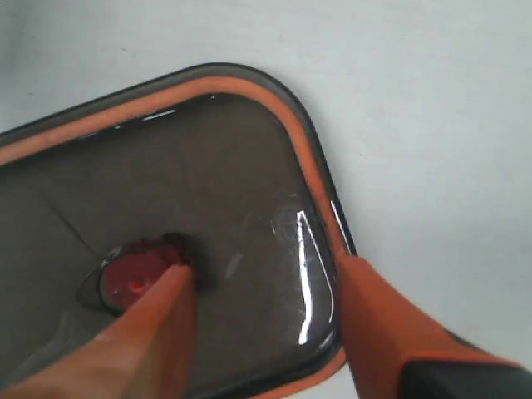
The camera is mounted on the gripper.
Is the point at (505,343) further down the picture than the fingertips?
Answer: Yes.
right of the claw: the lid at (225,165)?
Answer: no
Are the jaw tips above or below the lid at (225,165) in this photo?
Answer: In the photo, the jaw tips are below the lid at (225,165).
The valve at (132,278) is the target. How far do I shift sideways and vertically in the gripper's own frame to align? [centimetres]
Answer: Move 5.6cm left and 2.4cm down.
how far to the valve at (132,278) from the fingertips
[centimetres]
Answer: The fingertips are 7.7cm from the valve at (132,278).
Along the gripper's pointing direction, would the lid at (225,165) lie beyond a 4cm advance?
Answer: yes
